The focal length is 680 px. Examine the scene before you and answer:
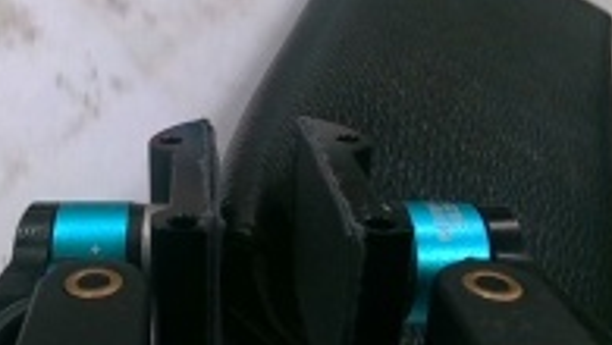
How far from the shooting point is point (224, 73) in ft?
0.589

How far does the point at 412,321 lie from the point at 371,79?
10.2 centimetres

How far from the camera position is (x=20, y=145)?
5.47 inches

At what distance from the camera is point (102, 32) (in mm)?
170

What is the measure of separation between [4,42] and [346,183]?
0.104m

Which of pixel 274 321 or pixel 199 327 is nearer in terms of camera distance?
pixel 199 327

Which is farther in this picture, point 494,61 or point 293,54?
point 494,61

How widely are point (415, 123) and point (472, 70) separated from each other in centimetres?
3.5

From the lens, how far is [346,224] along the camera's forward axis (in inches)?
3.31

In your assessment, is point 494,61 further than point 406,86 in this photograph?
Yes

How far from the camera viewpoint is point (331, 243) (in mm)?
91

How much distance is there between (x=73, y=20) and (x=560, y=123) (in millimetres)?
135

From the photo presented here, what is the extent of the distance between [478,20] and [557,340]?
166mm

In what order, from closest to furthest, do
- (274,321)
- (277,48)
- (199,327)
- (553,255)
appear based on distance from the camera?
(199,327) → (274,321) → (553,255) → (277,48)

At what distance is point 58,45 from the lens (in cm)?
16.1

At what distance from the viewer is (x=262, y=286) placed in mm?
111

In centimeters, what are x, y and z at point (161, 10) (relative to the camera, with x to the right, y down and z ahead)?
(-4.0, -4.5, 18.4)

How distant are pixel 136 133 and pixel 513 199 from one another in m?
0.091

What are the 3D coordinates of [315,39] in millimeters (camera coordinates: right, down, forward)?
(2, -35, 182)

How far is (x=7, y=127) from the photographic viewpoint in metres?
0.140

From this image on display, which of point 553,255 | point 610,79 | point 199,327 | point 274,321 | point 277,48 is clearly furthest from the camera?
point 610,79

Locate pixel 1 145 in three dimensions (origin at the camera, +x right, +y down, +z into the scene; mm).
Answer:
(-65, -6, 137)

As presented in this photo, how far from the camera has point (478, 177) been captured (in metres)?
0.173
